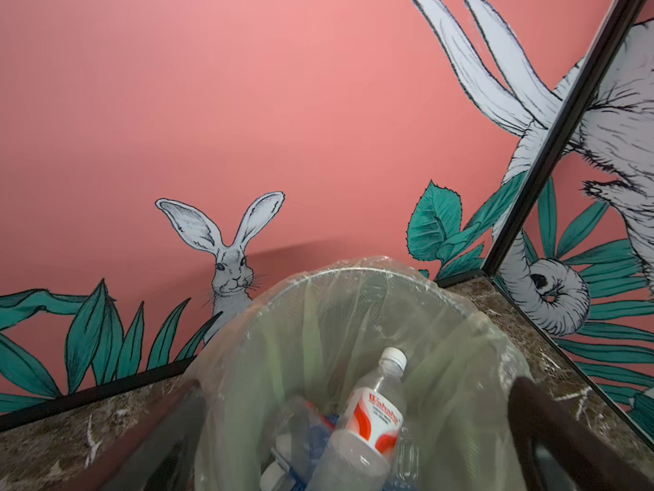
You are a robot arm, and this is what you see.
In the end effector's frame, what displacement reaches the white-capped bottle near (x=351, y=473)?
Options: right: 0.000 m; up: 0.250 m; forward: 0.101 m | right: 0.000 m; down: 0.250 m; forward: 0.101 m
right: 0.000 m; down: 0.250 m; forward: 0.101 m
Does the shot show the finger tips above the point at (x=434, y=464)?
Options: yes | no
yes
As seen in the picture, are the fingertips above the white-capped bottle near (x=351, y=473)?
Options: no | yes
yes
